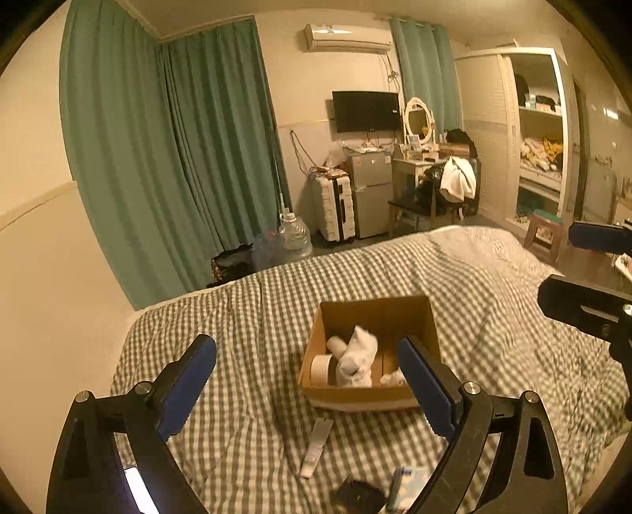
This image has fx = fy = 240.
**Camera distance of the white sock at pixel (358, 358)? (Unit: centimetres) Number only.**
37.0

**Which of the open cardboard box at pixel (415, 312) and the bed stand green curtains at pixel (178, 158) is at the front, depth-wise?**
open cardboard box

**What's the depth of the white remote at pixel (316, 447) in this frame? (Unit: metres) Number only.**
0.334

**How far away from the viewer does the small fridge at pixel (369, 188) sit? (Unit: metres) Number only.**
2.059

